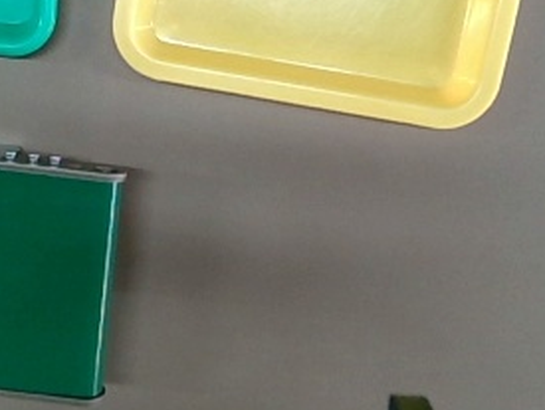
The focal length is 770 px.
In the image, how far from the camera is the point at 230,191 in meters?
0.561

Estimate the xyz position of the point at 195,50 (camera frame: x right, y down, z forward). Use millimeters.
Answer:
(-55, -109, 530)

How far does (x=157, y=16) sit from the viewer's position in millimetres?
525

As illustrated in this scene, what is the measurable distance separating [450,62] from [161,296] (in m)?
0.271

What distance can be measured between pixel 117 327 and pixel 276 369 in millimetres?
124

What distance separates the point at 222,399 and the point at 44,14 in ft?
1.037

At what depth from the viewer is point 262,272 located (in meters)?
0.577

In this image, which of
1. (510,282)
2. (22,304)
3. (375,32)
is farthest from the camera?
(510,282)

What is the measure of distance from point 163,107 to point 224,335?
0.585ft

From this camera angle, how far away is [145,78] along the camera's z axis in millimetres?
538

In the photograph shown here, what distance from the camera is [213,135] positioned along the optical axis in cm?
55.0

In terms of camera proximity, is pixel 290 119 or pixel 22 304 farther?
pixel 290 119

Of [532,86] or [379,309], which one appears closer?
[532,86]

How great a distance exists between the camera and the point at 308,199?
565 mm

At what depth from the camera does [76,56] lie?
1.742ft

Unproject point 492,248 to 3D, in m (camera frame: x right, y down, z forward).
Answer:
(0.161, 0.031, 0.581)

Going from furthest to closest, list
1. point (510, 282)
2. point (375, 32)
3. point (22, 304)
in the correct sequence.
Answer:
point (510, 282)
point (375, 32)
point (22, 304)

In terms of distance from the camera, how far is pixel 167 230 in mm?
566

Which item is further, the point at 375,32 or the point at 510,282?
the point at 510,282

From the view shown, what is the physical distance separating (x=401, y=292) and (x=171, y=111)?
217 mm

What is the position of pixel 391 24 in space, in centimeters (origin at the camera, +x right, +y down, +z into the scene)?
(8.3, -12.7, 53.5)

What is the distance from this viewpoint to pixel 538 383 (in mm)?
609

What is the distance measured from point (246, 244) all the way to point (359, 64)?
0.155 meters
